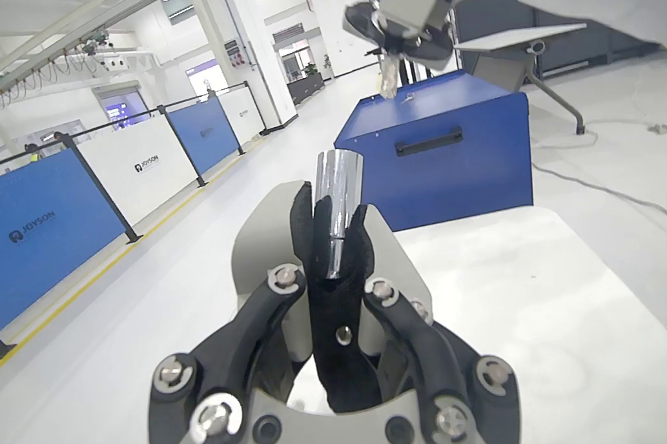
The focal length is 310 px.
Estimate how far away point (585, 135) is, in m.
2.154
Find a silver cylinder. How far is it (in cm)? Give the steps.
Location: (339, 176)
Edges: (333, 279), (340, 149)
Span in pixels = √((340 − 333)² + (279 − 149)²) = 130 px
Physical span ≈ 5.1 cm
Distance = focal length × physical span ÷ span in pixels = 310 × 5.1 ÷ 130 = 12.2 cm
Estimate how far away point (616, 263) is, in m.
1.165
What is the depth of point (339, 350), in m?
0.107
